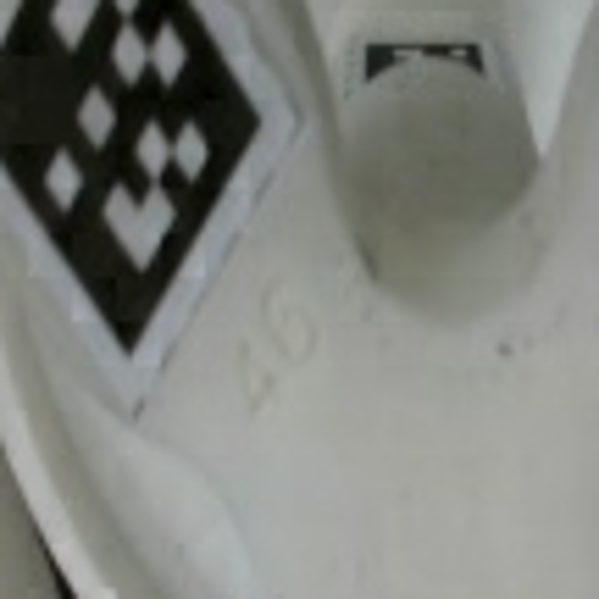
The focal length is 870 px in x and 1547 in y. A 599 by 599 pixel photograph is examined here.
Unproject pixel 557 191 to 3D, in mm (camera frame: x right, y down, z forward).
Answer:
(25, -6, 83)

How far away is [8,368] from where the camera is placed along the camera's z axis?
0.204m

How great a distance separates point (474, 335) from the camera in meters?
0.085

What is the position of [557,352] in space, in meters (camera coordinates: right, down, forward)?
(0.025, 0.003, 0.085)

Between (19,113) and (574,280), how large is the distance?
0.054 meters

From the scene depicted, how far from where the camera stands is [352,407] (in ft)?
0.288

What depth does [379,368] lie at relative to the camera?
0.284 feet

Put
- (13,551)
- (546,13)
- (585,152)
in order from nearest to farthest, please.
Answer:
(585,152), (546,13), (13,551)

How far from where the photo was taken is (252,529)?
0.092 meters

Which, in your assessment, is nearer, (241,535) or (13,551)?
(241,535)

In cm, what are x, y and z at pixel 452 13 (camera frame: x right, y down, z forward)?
(3.1, -3.3, 17.9)

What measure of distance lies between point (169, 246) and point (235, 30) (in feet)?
0.046

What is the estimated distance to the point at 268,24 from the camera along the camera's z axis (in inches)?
3.18

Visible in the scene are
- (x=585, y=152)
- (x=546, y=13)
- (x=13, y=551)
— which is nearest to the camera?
(x=585, y=152)

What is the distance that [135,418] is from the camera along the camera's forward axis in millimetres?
90

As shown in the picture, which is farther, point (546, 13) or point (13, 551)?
point (13, 551)

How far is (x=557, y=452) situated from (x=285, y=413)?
0.028m

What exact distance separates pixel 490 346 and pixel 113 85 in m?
0.039

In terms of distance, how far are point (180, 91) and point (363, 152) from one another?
4.0 centimetres

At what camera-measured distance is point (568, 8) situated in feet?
0.598

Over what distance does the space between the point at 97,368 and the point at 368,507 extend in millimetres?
29

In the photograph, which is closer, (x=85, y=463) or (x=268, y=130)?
(x=268, y=130)

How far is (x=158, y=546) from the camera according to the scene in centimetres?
22.2
